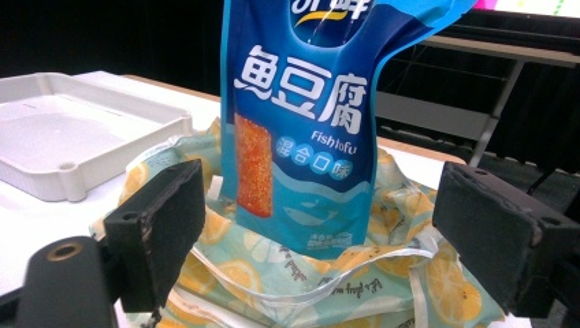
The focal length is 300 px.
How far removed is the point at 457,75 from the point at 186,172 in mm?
1818

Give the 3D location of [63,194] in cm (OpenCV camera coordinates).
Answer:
(-21.6, 3.0, 28.2)

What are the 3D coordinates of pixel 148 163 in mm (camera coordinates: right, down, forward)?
(-108, 0, 226)

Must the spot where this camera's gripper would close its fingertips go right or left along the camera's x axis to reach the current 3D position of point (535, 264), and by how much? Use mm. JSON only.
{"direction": "right", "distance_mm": 41}

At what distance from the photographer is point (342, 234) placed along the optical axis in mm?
237

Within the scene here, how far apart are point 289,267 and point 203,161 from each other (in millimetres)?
154

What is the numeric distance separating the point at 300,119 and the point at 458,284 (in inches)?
5.79

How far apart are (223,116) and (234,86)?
0.035 meters

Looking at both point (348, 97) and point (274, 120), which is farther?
point (274, 120)

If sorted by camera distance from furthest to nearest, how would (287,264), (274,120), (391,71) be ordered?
(391,71), (274,120), (287,264)

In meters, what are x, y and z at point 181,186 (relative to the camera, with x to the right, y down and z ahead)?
(-0.025, 0.005, 0.069)

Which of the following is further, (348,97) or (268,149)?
(268,149)

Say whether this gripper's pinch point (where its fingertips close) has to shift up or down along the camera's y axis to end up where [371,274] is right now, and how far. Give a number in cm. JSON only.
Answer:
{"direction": "down", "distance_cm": 5.2}

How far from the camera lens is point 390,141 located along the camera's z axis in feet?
1.822

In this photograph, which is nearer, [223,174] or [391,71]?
[223,174]

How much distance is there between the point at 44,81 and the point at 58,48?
2.575 feet

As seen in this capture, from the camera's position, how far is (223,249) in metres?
0.195

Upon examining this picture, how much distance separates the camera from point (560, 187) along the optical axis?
171.8 centimetres

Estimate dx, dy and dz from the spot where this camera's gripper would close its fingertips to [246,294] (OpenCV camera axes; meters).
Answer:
(-0.030, 0.059, 0.035)

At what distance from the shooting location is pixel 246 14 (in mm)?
231

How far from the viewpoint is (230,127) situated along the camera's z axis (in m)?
0.271

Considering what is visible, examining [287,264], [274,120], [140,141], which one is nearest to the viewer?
[287,264]

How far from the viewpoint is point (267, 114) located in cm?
22.3

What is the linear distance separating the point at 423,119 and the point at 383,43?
1701 millimetres

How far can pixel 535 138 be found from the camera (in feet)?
6.114

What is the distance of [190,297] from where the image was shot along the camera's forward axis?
207 mm

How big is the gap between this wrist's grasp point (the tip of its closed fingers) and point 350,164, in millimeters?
88
